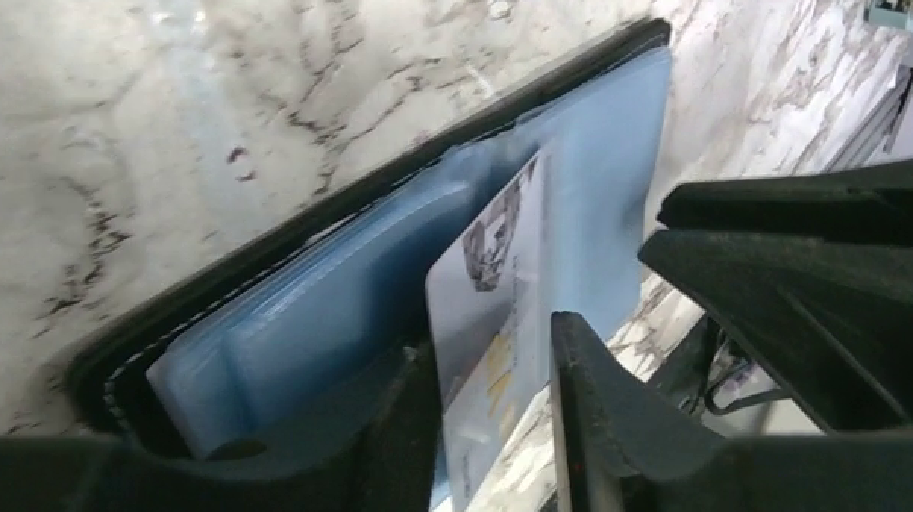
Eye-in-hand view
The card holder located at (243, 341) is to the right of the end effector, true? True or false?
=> False.
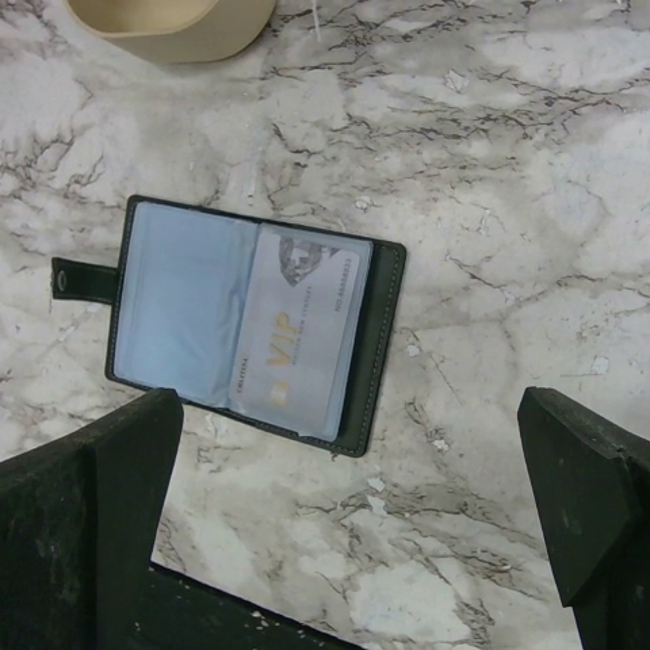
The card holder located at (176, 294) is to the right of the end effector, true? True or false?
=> False.
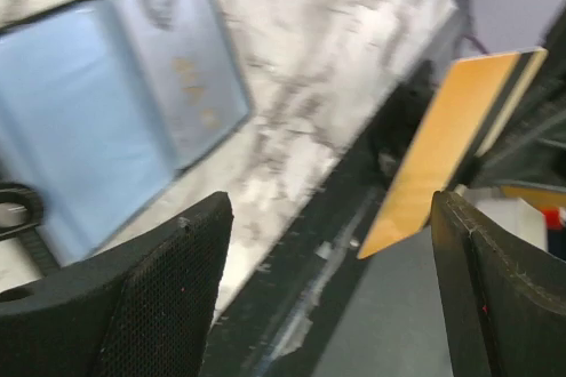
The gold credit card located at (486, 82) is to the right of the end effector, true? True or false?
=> True.
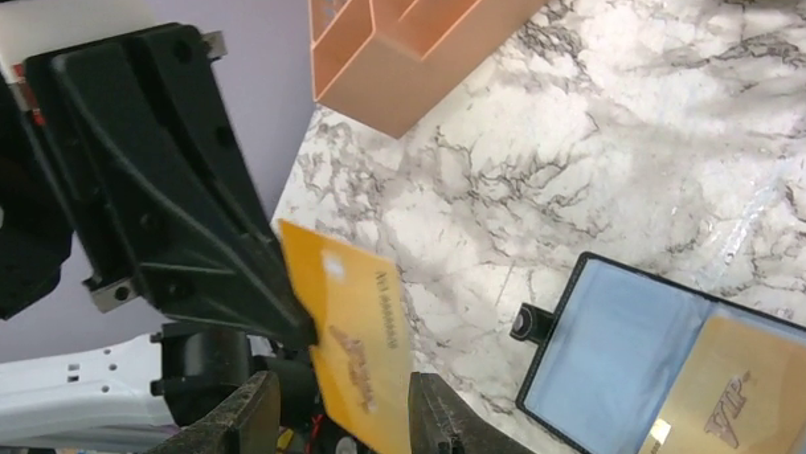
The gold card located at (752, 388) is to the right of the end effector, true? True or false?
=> True.
